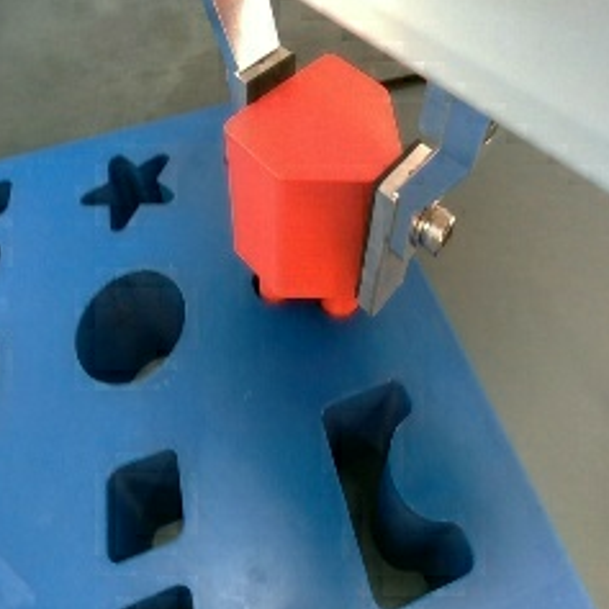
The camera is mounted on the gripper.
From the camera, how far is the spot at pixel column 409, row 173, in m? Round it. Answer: 0.11 m
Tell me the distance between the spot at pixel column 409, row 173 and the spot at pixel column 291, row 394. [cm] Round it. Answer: 7 cm
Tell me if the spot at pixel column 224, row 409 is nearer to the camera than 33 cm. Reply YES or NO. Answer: YES
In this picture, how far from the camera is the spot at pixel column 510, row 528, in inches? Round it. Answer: 5 in
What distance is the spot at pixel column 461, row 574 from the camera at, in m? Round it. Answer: 0.13 m
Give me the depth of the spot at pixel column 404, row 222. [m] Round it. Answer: 0.11 m
